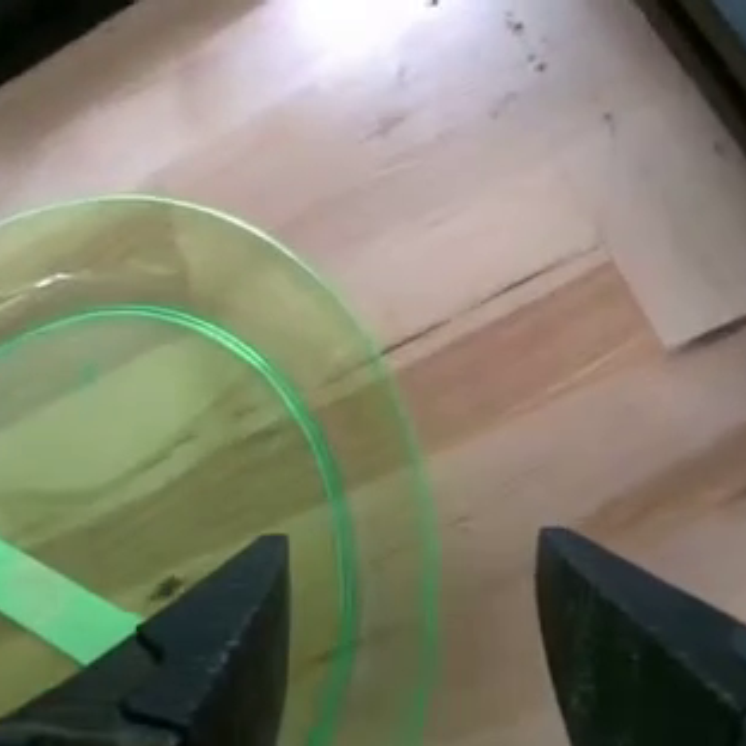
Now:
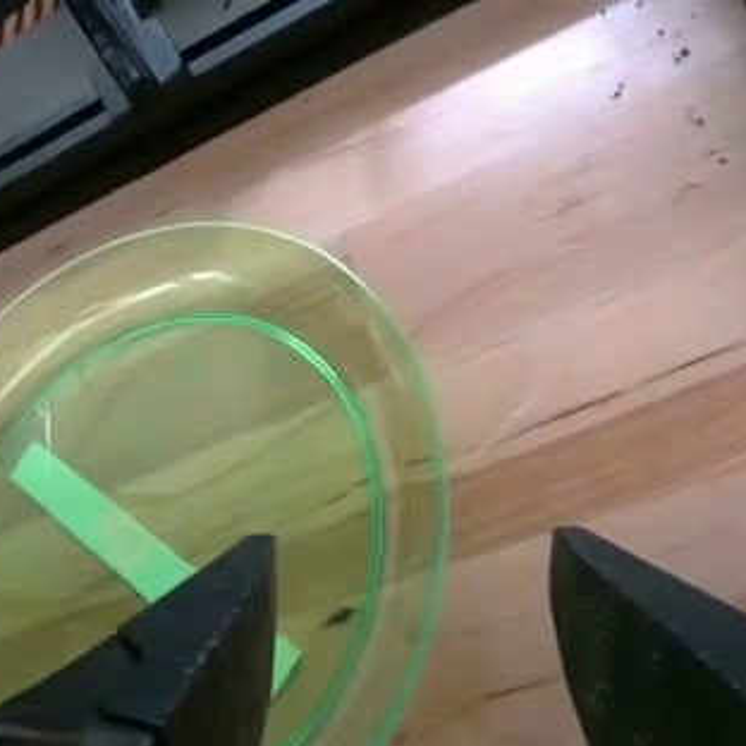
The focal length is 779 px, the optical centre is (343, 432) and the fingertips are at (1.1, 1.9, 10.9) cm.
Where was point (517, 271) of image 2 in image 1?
[338, 199]
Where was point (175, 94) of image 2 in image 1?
out of view
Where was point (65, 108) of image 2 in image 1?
out of view
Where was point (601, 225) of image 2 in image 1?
[421, 143]
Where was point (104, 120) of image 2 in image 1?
out of view
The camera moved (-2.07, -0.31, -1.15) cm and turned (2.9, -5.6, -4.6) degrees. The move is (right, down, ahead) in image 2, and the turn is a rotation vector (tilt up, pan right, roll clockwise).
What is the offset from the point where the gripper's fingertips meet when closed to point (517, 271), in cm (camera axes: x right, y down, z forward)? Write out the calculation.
In image 1: (338, 199)
Lens distortion: small
Without the rotation = (338, 199) rotated by (-2.9, 5.6, 4.6) degrees = (431, 244)
Disparity in x = 431 − 517 = -86 px
Pixels from centre = 431 − 343 = 88 px
Depth = (focal length × move right − pixels from centre × move ahead) ÷ disparity = (779 × (-2.07) − 88 × (-1.15)) ÷ (-86) = (-1612.53 − (-101.2)) ÷ (-86) = -1511.33 ÷ (-86) = 17.6 cm
Right of the camera = (x − centre x) × depth ÷ focal length = (517 − 343) × 17.6 ÷ 779 = 3.9 cm
Down from the camera = (y − centre y) × depth ÷ focal length = (271 − 432) × 17.6 ÷ 779 = -3.6 cm
From the fingertips = (right, down, depth) − fingertips = (3.9, -3.6, 17.6) − (1.1, 1.9, 10.9) = (2.8, -5.5, 6.7) cm
Between the fingers? no
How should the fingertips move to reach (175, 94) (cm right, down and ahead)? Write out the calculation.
In image 1: out of view, so can't triangulate
Depth by eye ≈ 21.2 cm
Right of the camera = (x − centre x) × depth ÷ focal length = (175 − 343) × 21.2 ÷ 779 = -4.6 cm
Down from the camera = (y − centre y) × depth ÷ focal length = (94 − 432) × 21.2 ÷ 779 = -9.2 cm
From the fingertips = (right, down, depth) − fingertips = (-4.6, -9.2, 21.2) − (1.1, 1.9, 10.9) = (-5.7, -11.1, 10.3) cm
Between the fingers? no
